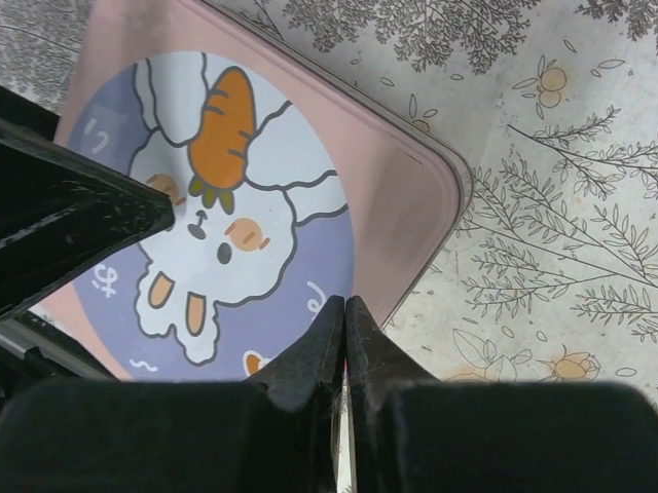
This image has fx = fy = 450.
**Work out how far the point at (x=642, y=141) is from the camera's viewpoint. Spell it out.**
one hundred seventy-nine millimetres

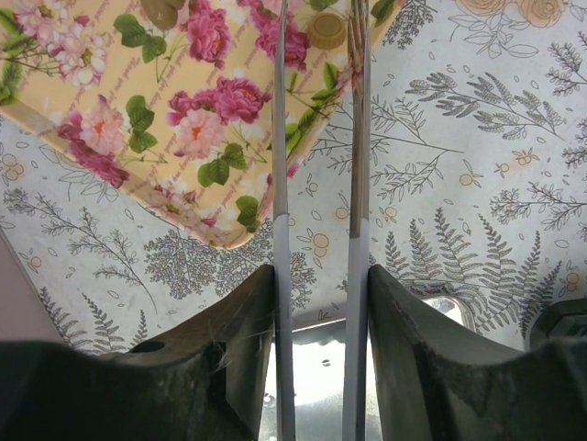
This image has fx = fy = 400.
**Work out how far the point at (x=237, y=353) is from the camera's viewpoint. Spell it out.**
eighty-three millimetres

